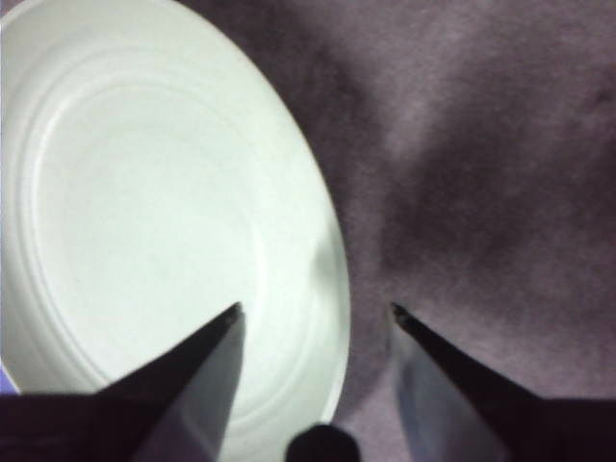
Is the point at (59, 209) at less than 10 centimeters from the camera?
nope

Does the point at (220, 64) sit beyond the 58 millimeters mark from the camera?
yep

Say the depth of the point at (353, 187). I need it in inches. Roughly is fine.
6 inches

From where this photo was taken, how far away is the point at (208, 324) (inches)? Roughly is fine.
4 inches

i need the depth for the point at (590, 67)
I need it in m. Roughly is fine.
0.11 meters

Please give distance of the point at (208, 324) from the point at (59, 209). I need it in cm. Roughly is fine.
14 centimeters

